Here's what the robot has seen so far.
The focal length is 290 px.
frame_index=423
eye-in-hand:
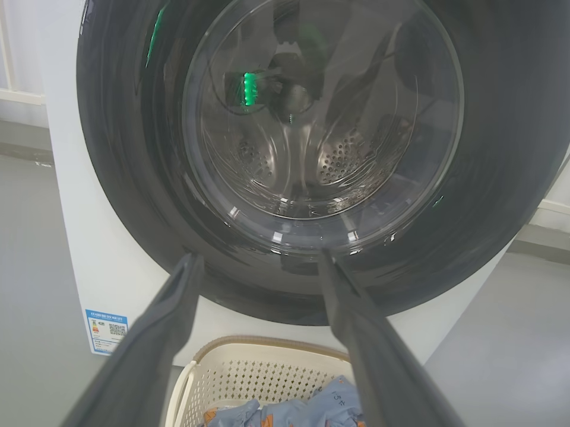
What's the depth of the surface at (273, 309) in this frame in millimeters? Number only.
381
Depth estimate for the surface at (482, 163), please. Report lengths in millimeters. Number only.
298
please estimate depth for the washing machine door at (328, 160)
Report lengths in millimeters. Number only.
365
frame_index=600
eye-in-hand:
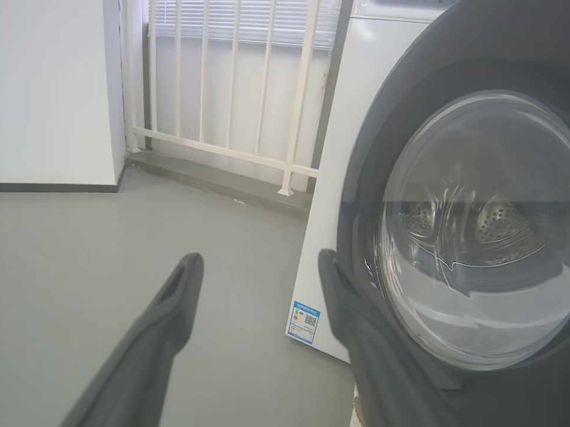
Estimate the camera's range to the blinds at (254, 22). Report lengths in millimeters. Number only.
1215
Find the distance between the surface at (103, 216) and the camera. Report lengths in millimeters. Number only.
1129
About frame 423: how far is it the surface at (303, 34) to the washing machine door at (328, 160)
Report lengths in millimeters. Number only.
142
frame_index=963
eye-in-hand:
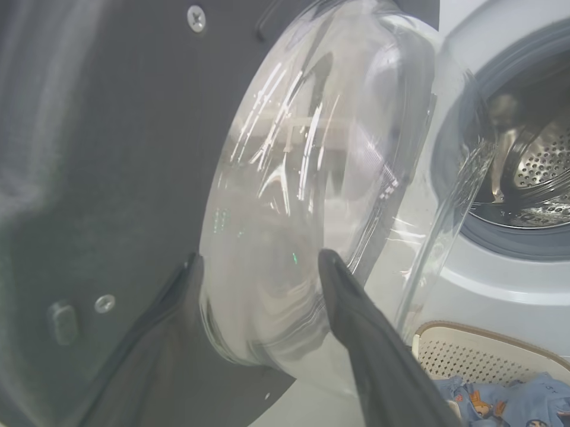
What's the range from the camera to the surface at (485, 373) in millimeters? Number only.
559
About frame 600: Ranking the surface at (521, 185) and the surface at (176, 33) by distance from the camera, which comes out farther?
surface at (176, 33)
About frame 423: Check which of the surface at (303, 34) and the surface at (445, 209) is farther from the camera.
surface at (445, 209)
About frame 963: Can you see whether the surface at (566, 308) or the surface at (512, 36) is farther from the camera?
surface at (566, 308)
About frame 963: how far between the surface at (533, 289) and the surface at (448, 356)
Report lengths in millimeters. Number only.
192
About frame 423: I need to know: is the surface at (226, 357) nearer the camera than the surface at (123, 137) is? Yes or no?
no
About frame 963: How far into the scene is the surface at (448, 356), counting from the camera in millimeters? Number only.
566
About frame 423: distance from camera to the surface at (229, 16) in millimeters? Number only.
252
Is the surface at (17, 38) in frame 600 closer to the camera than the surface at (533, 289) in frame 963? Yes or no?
no
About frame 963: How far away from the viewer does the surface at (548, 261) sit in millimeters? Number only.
457
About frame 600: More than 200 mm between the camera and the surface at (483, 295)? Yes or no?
yes
